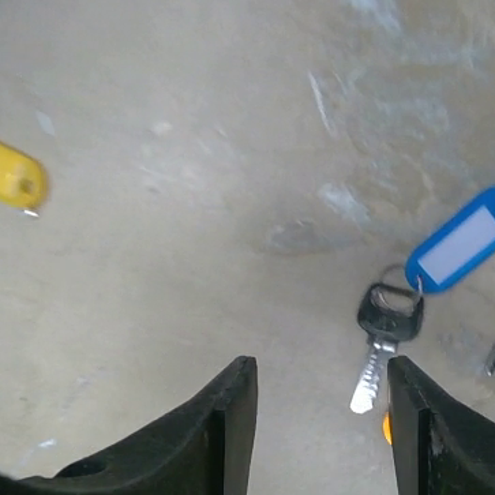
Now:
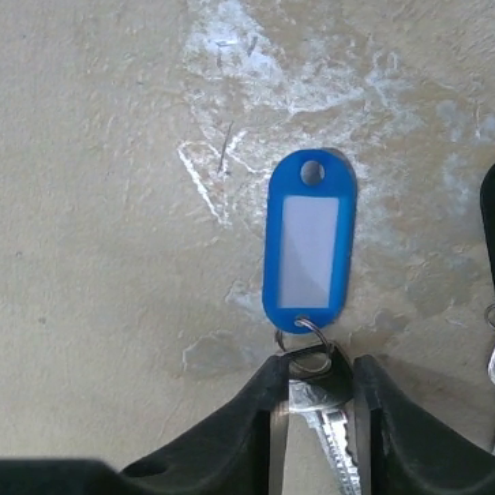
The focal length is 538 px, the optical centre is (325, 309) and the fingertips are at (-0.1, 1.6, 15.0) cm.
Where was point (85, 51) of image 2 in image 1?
out of view
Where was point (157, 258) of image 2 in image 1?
[269, 152]
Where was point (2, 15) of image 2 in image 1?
out of view
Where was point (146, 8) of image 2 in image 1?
out of view
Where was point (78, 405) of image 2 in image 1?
[160, 268]
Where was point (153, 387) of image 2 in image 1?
[234, 259]
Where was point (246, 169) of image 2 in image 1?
[359, 96]
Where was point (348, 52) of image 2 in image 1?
[453, 27]
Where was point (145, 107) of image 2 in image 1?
[291, 35]
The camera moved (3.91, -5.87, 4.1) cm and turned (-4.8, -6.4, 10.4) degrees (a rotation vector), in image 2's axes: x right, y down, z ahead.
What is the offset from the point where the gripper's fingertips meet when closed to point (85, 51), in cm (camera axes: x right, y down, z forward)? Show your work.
In image 1: out of view, so can't triangulate
Estimated depth ≈ 14.6 cm
Right of the camera = (x - centre x) × depth / focal length = (85 - 325) × 14.6 / 538 = -6.5 cm
Down from the camera = (y - centre y) × depth / focal length = (51 - 309) × 14.6 / 538 = -7.0 cm
From the fingertips = (right, down, depth) - fingertips = (-6.5, -7.0, 14.6) - (-0.1, 1.6, 15.0) = (-6.4, -8.6, -0.4) cm
Between the fingers? no
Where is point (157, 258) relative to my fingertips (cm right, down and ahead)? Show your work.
In image 1: (269, 152)
Lens distortion: small
Corrected for the turn = (269, 152) rotated by (4.8, 6.4, -10.4) degrees = (296, 111)
Parallax in y = 111 - 258 = -147 px
Pixels from centre = 111 - 309 = -198 px
Depth = (focal length × move down - pixels from centre × move ahead) / parallax = (538 × (-5.87) - (-198) × 4.1) / (-147) = (-3158.06 - (-811.8)) / (-147) = -2346.26 / (-147) = 16.0 cm
Right of the camera = (x - centre x) × depth / focal length = (157 - 325) × 16.0 / 538 = -5.0 cm
Down from the camera = (y - centre y) × depth / focal length = (258 - 309) × 16.0 / 538 = -1.5 cm
From the fingertips = (right, down, depth) - fingertips = (-5.0, -1.5, 16.0) - (-0.1, 1.6, 15.0) = (-4.9, -3.1, 1.0) cm
Between the fingers? no
